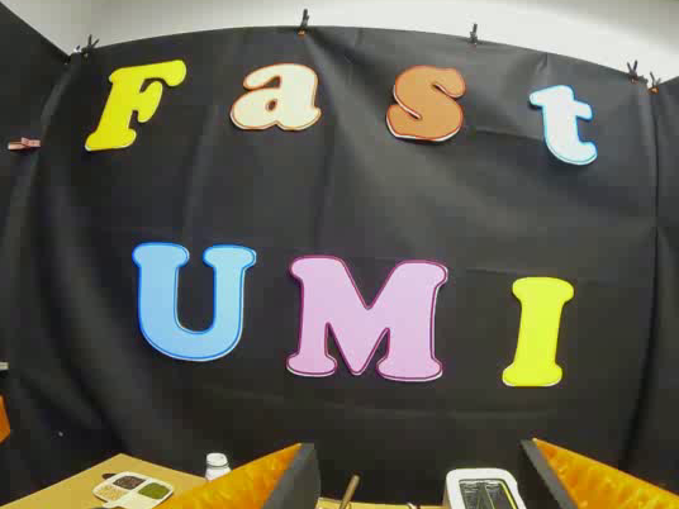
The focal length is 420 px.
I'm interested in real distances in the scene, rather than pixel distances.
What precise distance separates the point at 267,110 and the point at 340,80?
9.39 inches

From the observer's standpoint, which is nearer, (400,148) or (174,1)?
(400,148)

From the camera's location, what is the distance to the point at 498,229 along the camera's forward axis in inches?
38.37

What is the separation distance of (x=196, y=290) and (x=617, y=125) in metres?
1.357

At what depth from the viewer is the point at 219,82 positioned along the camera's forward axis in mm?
1072

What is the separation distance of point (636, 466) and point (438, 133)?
4.000 ft

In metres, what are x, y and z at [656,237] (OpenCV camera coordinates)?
(0.919, -0.066, 0.922)

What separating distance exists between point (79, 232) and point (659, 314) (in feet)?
5.420

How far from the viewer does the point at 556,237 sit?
3.127 feet

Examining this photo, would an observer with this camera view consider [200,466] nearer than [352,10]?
Yes

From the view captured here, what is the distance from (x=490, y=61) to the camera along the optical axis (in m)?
1.097

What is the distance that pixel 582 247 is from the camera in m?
0.940

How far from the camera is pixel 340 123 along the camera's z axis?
1071 mm

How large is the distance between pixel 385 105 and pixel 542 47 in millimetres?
718

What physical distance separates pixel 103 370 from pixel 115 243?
0.380m

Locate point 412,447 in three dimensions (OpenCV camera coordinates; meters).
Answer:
(0.162, 0.545, 0.892)

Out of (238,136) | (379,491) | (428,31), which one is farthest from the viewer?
(428,31)

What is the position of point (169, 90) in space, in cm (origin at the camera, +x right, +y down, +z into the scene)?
(-53.7, -55.2, 106.1)

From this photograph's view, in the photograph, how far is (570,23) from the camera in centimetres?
122.3

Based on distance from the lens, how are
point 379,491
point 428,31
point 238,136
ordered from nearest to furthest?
point 379,491 < point 238,136 < point 428,31

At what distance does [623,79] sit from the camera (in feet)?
3.454

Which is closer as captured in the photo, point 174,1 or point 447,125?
point 447,125

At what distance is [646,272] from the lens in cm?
90.2
